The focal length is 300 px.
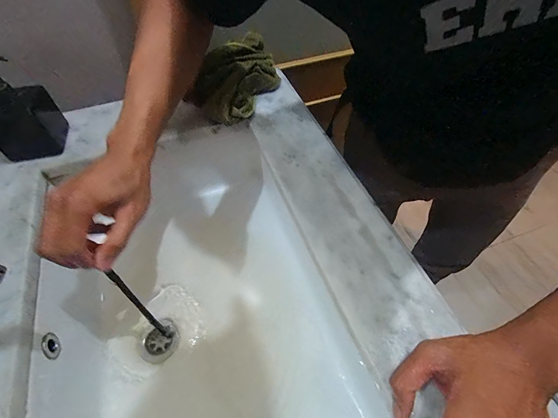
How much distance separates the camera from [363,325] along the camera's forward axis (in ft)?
0.930

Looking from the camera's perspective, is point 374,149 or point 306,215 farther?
point 374,149

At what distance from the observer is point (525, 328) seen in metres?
0.235

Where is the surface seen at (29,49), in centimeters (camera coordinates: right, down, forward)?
(-38.3, -24.5, 46.7)

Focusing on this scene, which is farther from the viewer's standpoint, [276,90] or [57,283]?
[276,90]

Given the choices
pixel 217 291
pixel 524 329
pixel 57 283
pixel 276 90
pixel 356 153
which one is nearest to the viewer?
pixel 524 329

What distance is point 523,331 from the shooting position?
235 mm

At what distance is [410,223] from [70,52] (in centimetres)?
91.8

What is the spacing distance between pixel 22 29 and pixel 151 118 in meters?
0.303

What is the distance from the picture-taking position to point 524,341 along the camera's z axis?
0.231 meters

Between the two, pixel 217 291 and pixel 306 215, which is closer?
pixel 306 215

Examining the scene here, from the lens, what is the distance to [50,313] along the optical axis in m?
0.343

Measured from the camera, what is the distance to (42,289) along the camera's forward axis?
33.7 cm

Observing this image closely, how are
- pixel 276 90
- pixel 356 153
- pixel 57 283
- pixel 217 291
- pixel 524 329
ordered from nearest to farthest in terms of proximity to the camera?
pixel 524 329 < pixel 57 283 < pixel 217 291 < pixel 276 90 < pixel 356 153

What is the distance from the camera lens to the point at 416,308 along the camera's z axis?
29.1 centimetres

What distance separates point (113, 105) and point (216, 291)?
1.098 feet

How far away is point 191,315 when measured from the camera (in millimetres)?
431

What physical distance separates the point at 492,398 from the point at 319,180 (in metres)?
0.264

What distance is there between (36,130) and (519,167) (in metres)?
0.718

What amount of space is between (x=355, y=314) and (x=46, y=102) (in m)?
0.486

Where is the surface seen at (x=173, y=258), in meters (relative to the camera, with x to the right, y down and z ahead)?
(-0.167, 0.078, 0.482)

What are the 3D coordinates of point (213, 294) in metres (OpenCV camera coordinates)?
(-0.097, 0.126, 0.450)

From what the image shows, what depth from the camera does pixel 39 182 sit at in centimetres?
39.7
